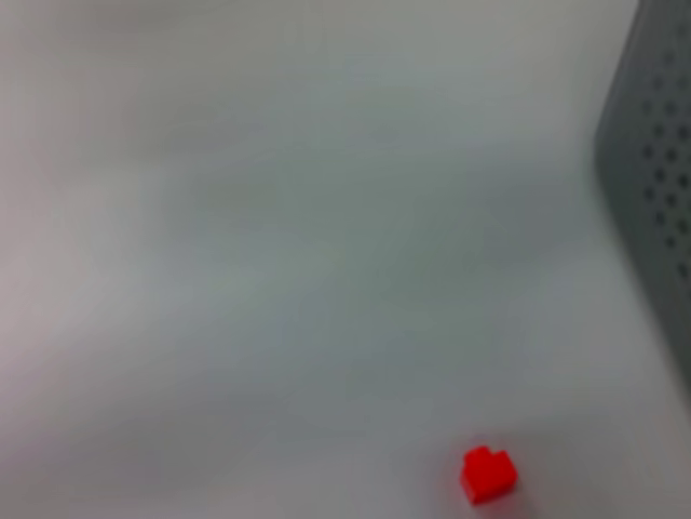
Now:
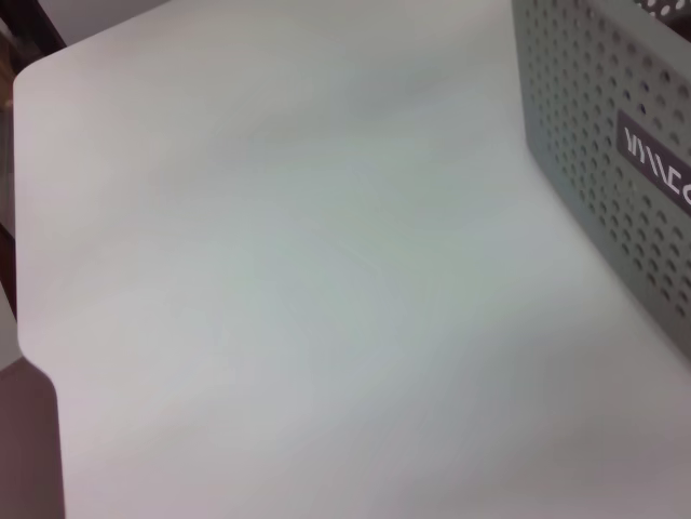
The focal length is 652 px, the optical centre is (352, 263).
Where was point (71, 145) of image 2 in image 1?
out of view
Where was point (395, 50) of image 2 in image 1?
out of view
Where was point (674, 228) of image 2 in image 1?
out of view
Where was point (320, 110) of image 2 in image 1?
[286, 16]
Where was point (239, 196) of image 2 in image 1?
[141, 134]
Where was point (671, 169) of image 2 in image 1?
out of view
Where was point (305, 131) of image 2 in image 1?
[259, 46]
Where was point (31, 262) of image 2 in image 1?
out of view
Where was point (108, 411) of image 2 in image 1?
out of view
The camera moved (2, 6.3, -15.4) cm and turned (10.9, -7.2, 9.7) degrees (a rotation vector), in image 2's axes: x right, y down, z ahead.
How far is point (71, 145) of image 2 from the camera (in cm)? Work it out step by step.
In image 1: out of view, so can't triangulate
Depth: about 58.3 cm
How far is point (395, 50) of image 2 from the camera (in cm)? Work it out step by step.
In image 1: out of view, so can't triangulate
Depth: about 54.1 cm
